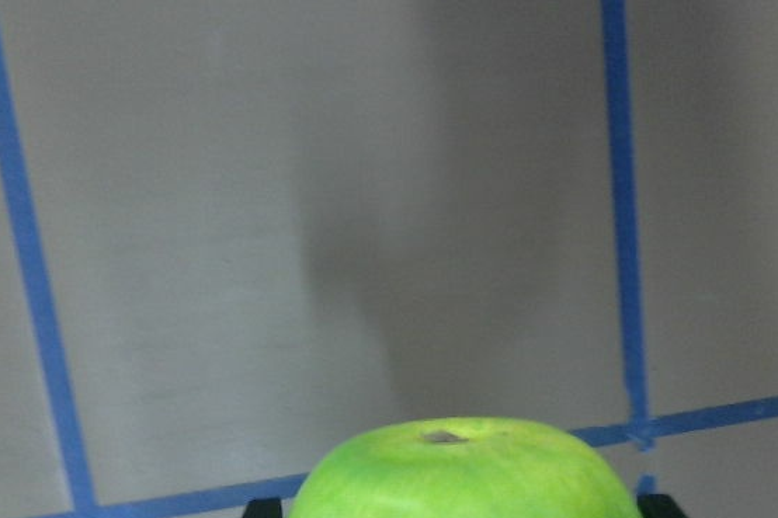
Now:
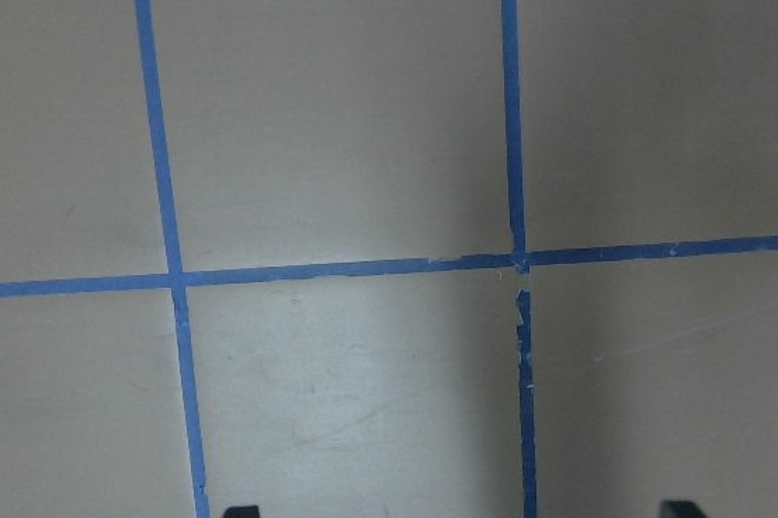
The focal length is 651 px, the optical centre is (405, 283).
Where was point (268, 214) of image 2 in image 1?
[235, 400]
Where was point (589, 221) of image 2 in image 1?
[740, 363]
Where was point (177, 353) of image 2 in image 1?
out of view
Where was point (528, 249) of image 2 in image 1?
[652, 414]
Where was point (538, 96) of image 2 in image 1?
[658, 179]
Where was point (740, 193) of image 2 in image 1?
out of view
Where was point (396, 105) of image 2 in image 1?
[434, 211]
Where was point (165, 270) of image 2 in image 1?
[68, 507]
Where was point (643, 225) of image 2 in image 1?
out of view
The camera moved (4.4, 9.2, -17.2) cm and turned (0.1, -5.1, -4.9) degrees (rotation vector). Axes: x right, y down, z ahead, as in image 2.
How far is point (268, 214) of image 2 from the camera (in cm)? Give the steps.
In image 1: (235, 400)
Lens distortion: small
Corrected for the turn = (235, 400) rotated by (-0.1, 5.1, 4.9) degrees = (286, 387)
Shift in y = 387 - 214 = 173 px
Pixels from centre = 387 - 283 = 104 px
Depth = (focal length * move down - pixels from centre * move ahead) / shift = (651 * 9.2 - 104 * (-17.2)) / 173 = (5989.2 - (-1788.8)) / 173 = 7778 / 173 = 45.0 cm
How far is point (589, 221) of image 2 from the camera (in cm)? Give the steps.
In image 1: (740, 363)
Lens distortion: small
Corrected for the turn = (740, 363) rotated by (-0.1, 5.1, 4.9) degrees = (808, 401)
Shift in x = 808 - 589 = 219 px
Pixels from centre = 808 - 405 = 403 px
Depth = (focal length * move right - pixels from centre * move ahead) / shift = (651 * 4.4 - 403 * (-17.2)) / 219 = (2864.4 - (-6931.6)) / 219 = 9796 / 219 = 44.7 cm
